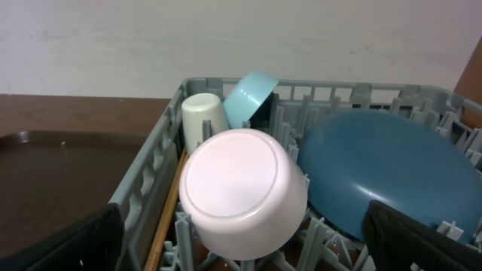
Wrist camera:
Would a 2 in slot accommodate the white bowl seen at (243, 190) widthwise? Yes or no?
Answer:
No
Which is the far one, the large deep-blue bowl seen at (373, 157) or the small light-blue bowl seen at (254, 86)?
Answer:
The small light-blue bowl
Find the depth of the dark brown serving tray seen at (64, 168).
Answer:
14.6 in
